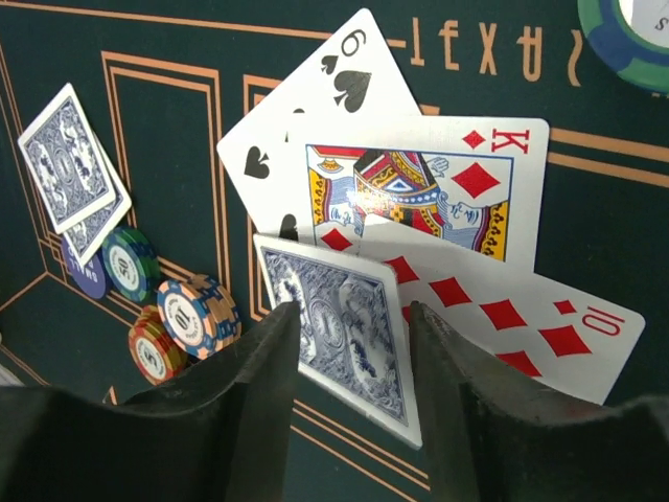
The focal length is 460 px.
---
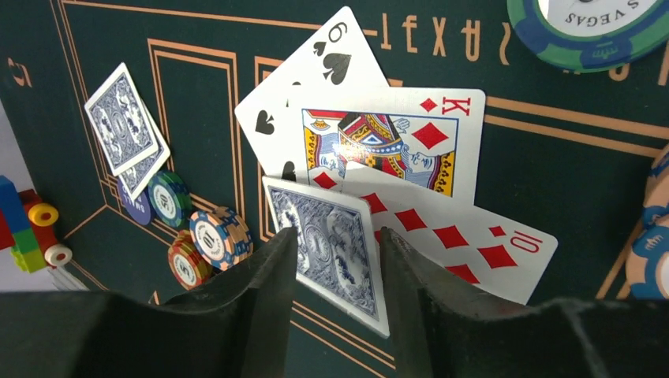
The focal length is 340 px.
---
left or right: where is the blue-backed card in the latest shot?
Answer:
Left
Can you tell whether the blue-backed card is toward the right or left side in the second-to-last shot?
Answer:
Left
